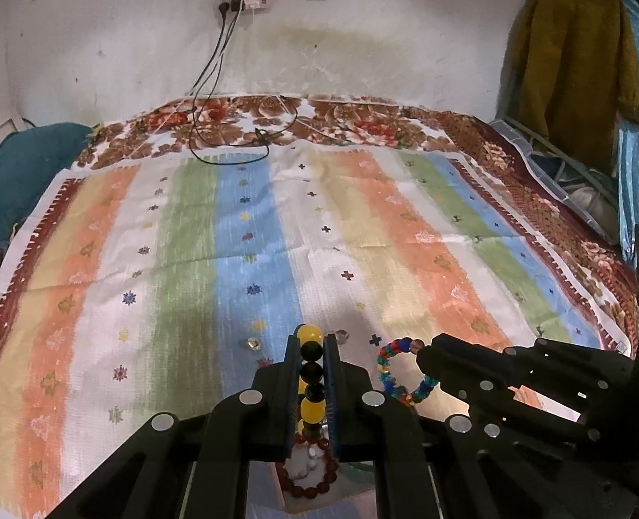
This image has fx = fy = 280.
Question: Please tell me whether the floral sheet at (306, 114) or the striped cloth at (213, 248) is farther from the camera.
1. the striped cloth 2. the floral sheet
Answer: 2.

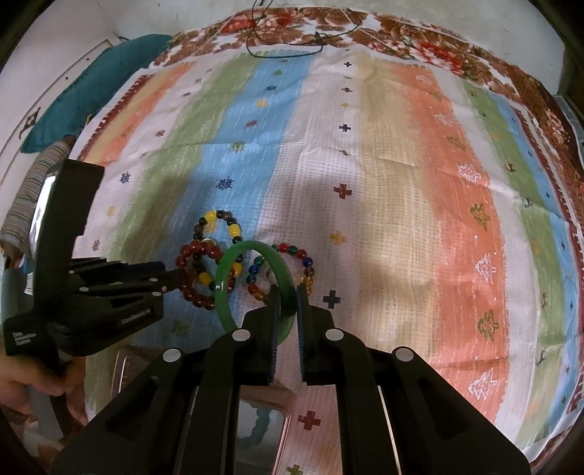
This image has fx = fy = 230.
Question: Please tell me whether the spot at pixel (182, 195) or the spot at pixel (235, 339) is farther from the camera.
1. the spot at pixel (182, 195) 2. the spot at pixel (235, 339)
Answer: 1.

